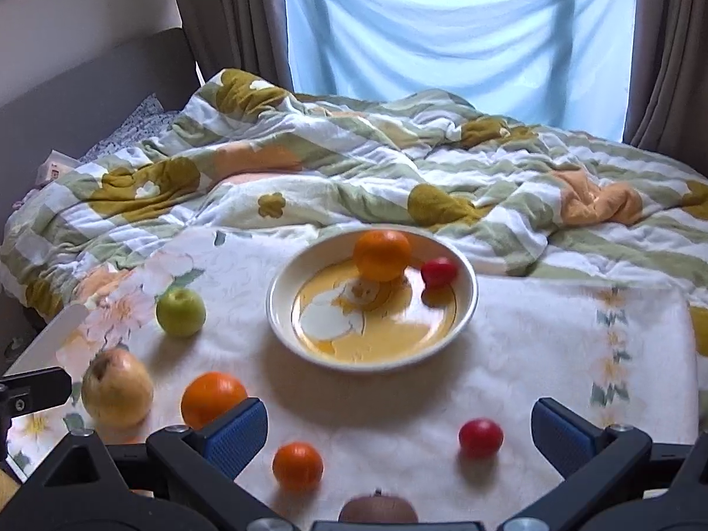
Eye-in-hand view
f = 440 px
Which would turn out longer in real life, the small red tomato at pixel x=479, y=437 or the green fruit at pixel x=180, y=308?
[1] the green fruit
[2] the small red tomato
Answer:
1
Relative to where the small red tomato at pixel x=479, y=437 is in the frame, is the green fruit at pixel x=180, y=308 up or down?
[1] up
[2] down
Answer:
1
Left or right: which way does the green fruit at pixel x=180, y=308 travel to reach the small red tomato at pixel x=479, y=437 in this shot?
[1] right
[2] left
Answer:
1
